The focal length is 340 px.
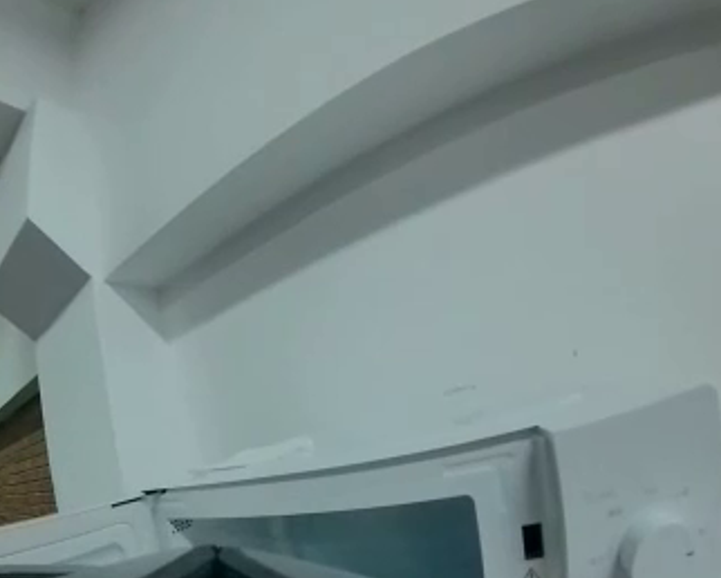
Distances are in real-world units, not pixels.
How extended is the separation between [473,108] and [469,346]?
0.415m

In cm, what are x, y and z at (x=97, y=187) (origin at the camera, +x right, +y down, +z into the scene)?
(-65.0, -31.7, 72.8)

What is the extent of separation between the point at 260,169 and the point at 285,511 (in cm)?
55.3

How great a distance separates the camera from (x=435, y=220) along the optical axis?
0.612 metres

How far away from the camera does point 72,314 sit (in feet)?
2.043

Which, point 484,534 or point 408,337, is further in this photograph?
point 408,337

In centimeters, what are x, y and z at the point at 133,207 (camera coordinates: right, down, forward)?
(-47.4, -21.0, 64.7)

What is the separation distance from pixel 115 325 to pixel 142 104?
576 millimetres

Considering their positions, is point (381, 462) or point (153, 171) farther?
point (153, 171)

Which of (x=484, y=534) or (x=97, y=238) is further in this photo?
(x=97, y=238)

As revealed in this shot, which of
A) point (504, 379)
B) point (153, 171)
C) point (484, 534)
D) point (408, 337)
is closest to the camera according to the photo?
point (484, 534)

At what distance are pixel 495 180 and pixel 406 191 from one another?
0.487 feet

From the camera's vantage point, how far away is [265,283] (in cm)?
68.4

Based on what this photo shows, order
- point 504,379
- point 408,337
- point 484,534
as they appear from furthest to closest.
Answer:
point 408,337 > point 504,379 > point 484,534

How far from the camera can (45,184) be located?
1.952 feet

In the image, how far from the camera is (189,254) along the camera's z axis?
2.370 feet

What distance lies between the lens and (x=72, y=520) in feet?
0.571

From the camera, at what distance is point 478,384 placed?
0.532 m

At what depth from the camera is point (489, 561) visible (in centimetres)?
17.8

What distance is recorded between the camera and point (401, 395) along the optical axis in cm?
55.7

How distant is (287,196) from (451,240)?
1.061 ft

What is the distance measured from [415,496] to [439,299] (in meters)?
0.404

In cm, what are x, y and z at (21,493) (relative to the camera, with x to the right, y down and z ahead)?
(-163.2, 96.1, 88.7)
